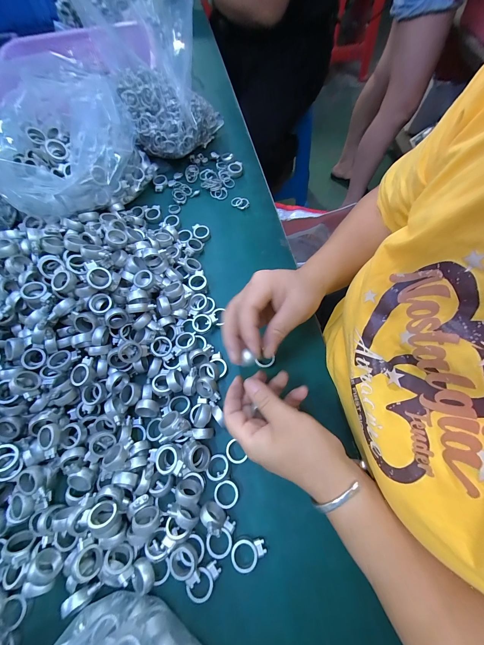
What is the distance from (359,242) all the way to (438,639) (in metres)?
0.33

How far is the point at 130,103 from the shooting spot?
1.277 ft

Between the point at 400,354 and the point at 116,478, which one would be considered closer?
the point at 400,354

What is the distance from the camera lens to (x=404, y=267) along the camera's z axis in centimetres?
19.7

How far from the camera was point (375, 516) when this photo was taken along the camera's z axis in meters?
0.18

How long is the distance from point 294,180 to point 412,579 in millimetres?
1246

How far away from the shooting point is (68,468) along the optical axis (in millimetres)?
257

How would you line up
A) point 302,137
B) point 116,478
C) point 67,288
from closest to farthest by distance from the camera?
point 116,478 → point 67,288 → point 302,137

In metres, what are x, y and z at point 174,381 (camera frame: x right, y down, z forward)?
(-0.079, 0.069, 0.291)

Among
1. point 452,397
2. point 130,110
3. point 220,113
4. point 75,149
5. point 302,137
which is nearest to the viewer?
point 452,397

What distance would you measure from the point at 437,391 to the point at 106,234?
0.38 metres

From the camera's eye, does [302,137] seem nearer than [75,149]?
No

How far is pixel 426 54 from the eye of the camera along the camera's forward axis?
68.0 cm

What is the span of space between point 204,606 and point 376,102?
146.9 centimetres

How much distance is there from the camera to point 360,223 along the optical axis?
30.7cm

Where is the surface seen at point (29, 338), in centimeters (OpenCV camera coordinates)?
(-25.6, 1.9, 30.0)

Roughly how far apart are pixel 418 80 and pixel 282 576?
1164mm

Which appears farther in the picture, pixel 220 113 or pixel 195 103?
pixel 220 113

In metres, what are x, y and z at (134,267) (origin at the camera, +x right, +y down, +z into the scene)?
(-0.138, -0.071, 0.319)

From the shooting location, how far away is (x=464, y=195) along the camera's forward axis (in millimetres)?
156

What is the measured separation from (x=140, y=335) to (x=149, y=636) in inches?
10.64

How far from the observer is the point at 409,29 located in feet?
2.12

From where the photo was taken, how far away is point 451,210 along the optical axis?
0.16 m
